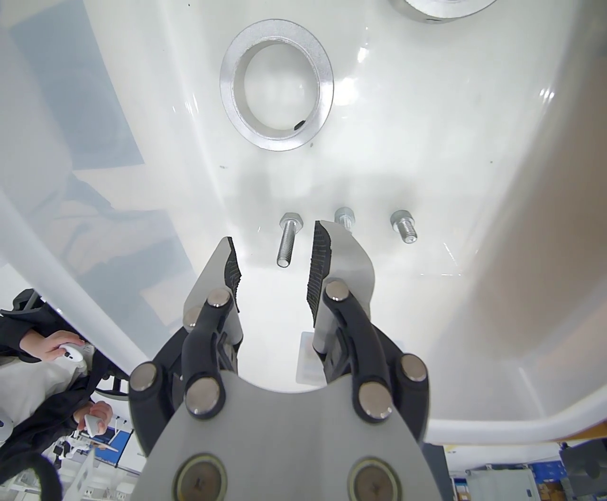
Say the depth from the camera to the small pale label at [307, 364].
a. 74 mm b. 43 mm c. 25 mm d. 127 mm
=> d.
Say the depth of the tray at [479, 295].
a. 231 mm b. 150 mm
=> b.
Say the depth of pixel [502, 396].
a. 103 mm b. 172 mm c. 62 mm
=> a.
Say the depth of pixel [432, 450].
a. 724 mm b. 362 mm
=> a.
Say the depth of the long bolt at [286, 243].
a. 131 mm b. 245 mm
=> a.
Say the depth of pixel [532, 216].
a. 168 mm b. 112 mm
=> b.
